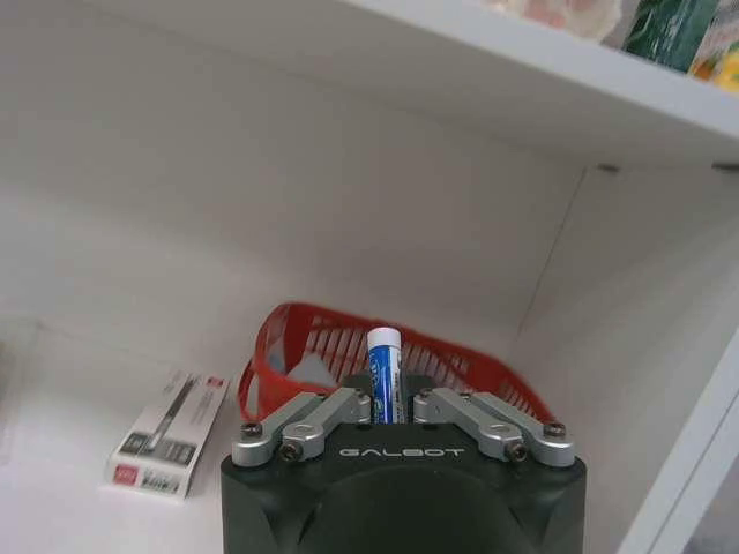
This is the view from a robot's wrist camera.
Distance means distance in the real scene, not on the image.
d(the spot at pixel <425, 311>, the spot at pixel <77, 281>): 366 mm
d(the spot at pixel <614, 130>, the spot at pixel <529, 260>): 216 mm
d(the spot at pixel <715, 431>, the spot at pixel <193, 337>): 448 mm
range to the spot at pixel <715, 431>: 251 mm
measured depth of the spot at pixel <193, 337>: 487 mm
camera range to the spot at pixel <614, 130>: 268 mm
